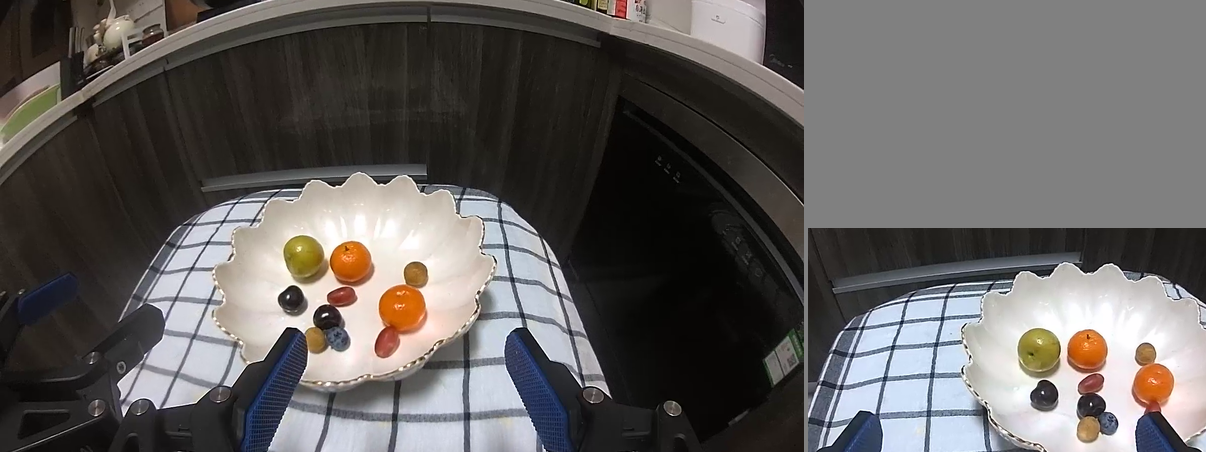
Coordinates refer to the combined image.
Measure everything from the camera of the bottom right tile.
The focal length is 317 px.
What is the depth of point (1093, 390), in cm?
32.5
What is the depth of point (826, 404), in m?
0.327
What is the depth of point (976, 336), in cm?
33.9
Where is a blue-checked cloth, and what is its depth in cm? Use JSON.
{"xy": [919, 366], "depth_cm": 37.8}
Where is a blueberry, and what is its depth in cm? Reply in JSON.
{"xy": [1108, 424], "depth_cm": 28.5}
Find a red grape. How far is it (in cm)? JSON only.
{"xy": [1090, 385], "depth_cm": 32.4}
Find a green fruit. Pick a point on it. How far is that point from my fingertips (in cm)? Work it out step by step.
Where the fingertips would meet: at (1008, 407), depth ≈ 13.1 cm
Green fruit: at (1038, 349), depth ≈ 33.6 cm
Ahead = object depth − fingertip depth = 33.6 − 13.1 = 20.5 cm
Right of the fingertips ≈ 3.1 cm
Down from the fingertips ≈ -0.9 cm
Straight-line distance = √(ahead² + right² + down²) = √(20.5² + 3.1² + (-0.9)²) = 20.8 cm
